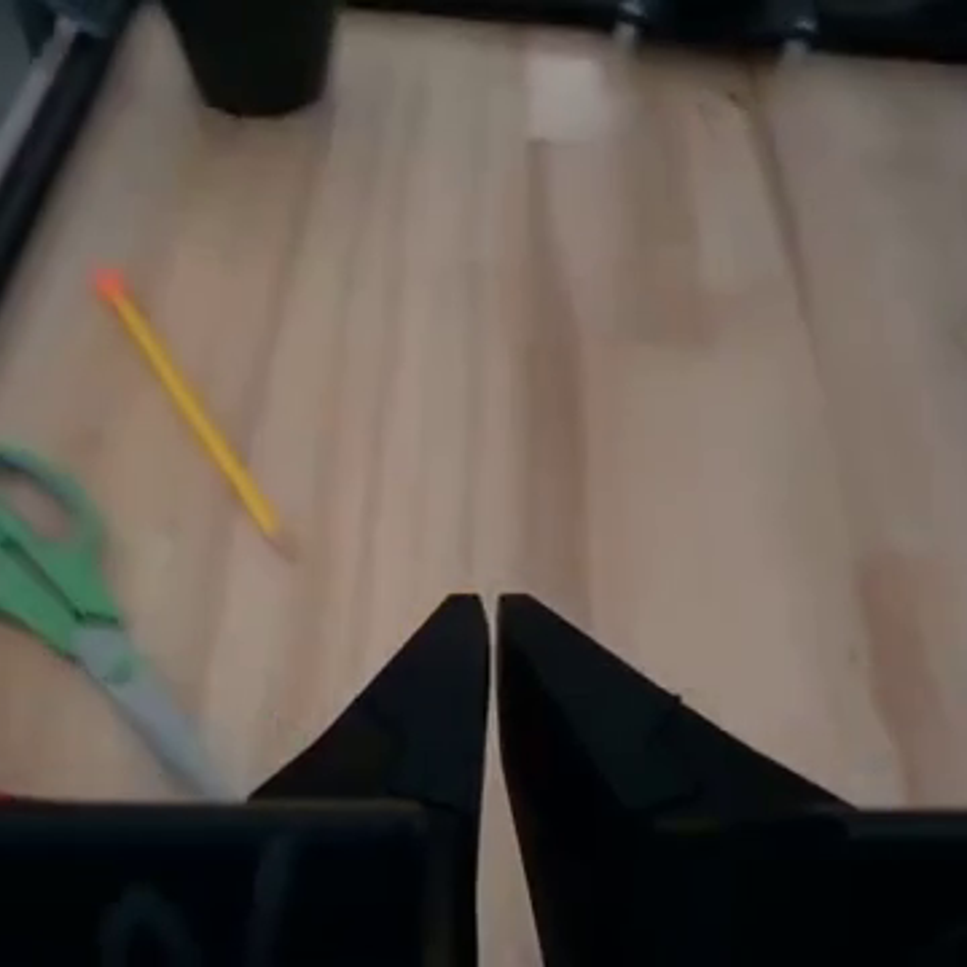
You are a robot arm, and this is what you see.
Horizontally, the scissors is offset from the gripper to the left.
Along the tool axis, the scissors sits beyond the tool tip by 194mm.
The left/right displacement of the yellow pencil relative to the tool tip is 160mm left.
